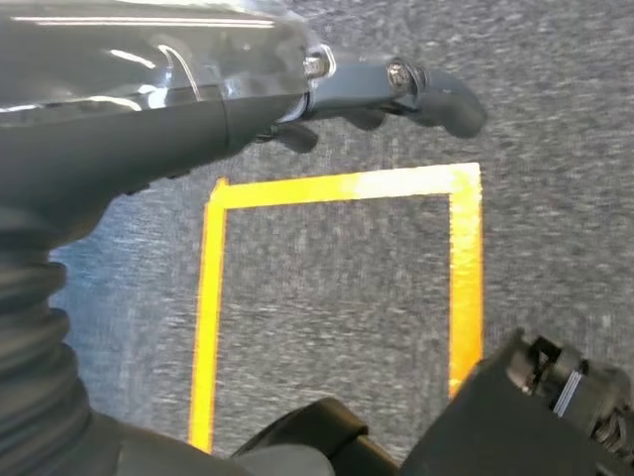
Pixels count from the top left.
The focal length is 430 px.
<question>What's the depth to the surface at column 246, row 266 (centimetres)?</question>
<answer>The camera is 66.5 centimetres from the surface at column 246, row 266.</answer>
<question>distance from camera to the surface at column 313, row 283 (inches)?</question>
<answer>Close to 24.4 inches.</answer>
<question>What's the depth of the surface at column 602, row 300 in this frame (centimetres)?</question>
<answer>Maybe 48.5 centimetres.</answer>
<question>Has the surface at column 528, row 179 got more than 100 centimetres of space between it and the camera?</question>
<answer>No.</answer>
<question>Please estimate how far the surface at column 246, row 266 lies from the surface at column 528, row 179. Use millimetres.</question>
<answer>It comes to 421 millimetres.</answer>
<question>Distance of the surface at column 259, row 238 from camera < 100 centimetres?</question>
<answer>Yes.</answer>
